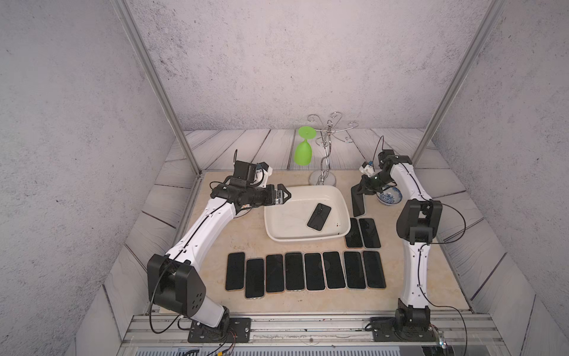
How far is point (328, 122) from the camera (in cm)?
92.5
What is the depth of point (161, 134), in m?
0.959
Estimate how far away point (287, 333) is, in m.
0.753
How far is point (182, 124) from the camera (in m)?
1.052
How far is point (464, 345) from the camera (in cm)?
71.0
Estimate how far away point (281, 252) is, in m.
0.936
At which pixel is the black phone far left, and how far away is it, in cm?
(255, 271), 87.8 cm
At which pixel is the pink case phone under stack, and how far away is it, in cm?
(321, 210), 105.6 cm
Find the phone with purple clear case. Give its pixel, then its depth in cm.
(235, 261), 90.1 cm
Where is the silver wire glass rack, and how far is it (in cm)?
(332, 127), 94.1 cm
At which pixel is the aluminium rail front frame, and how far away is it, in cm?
(460, 334), 74.8 cm
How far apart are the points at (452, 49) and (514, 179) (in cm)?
50.9
